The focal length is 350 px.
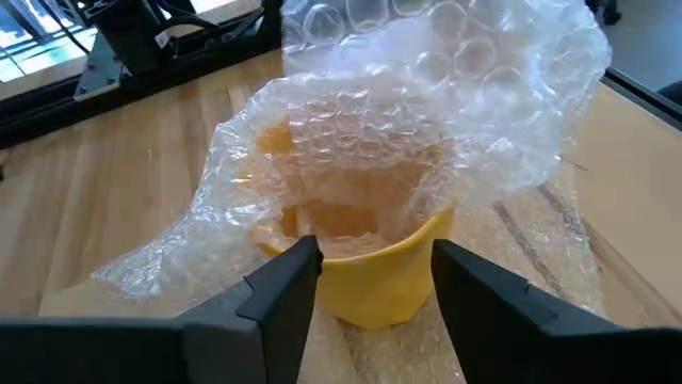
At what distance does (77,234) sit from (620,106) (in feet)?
1.397

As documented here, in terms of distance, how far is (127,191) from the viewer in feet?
0.967

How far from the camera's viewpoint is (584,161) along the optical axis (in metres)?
0.224

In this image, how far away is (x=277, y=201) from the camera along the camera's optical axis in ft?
0.431

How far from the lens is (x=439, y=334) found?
179 millimetres

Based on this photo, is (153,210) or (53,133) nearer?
(153,210)

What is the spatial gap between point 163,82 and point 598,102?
1.362 feet

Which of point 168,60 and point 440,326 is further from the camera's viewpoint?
point 168,60

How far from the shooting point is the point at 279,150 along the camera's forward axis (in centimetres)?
13.5

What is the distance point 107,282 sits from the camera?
0.239 meters

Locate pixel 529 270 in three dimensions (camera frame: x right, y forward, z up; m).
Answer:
(0.102, 0.189, -0.041)

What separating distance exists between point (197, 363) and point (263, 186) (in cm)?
10.0

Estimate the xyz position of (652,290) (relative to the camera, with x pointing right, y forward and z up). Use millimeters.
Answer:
(155, 171, -48)

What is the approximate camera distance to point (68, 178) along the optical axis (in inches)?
12.67

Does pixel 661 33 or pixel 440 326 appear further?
pixel 661 33

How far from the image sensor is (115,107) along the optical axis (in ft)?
1.257

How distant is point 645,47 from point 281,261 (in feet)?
5.424

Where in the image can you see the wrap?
(426, 118)
